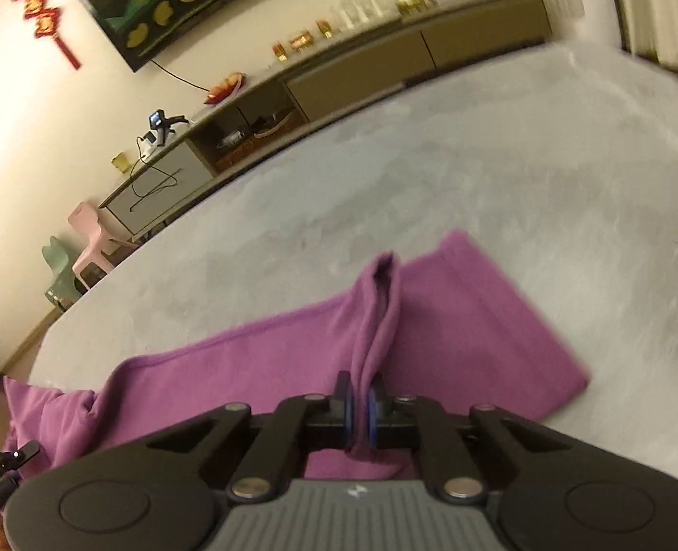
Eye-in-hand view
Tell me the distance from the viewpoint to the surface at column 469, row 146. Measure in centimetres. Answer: 28.7
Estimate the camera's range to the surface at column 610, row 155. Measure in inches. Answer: 8.0
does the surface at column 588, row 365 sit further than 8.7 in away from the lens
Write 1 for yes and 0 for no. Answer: 0
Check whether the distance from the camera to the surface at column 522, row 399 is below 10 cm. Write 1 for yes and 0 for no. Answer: 0
